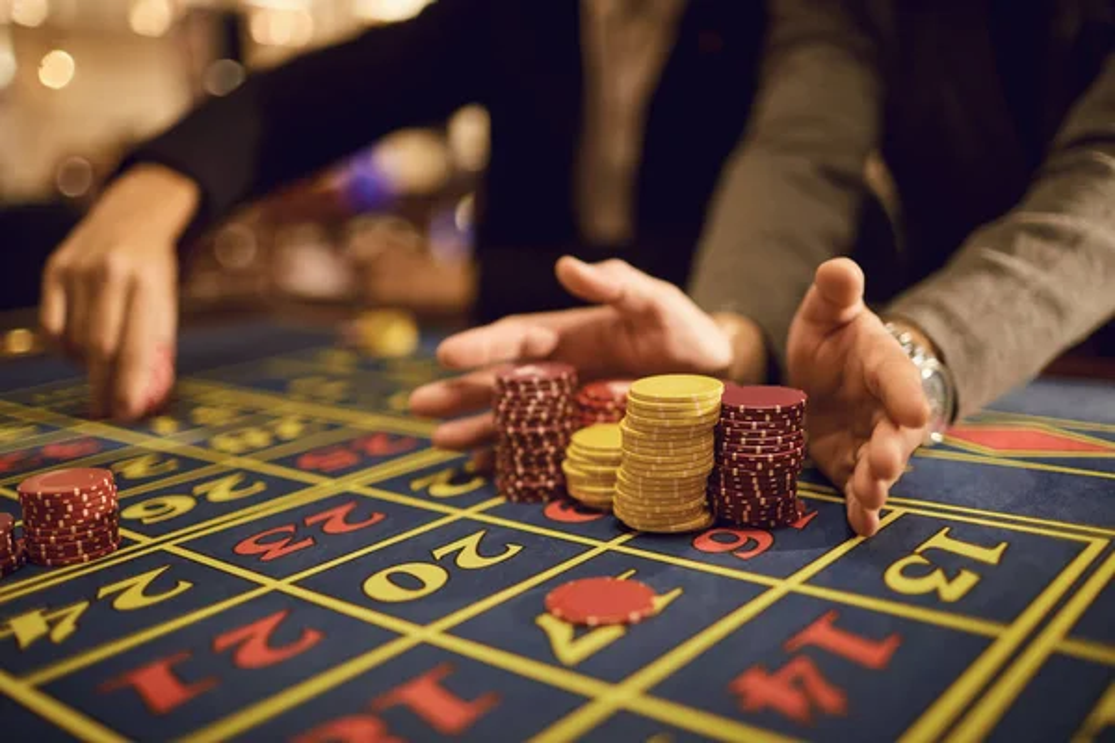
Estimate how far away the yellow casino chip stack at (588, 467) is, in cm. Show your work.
Endpoints: (601, 423), (586, 508)
Physical size ≈ 4.1 cm
Size in the image = √((601 - 586)² + (508 - 423)²) = 86 px
Focal length ≈ 1220 px
Depth = focal length × physical size / size in the image = 1220 × 4.1 / 86 = 58.2 cm
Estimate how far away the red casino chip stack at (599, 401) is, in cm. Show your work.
Endpoints: (575, 401), (626, 401)
Physical size ≈ 2.7 cm
Size in the image = 626 - 575 = 51 px
Depth = focal length × physical size / size in the image = 1220 × 2.7 / 51 = 64.6 cm
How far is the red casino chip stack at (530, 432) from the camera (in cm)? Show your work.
Endpoints: (537, 363), (530, 503)
Physical size ≈ 7.0 cm
Size in the image = √((537 - 530)² + (503 - 363)²) = 140 px
Depth = focal length × physical size / size in the image = 1220 × 7.0 / 140 = 61.0 cm
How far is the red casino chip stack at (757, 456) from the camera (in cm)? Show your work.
Endpoints: (763, 385), (752, 528)
Physical size ≈ 6.5 cm
Size in the image = √((763 - 752)² + (528 - 385)²) = 143 px
Depth = focal length × physical size / size in the image = 1220 × 6.5 / 143 = 55.5 cm
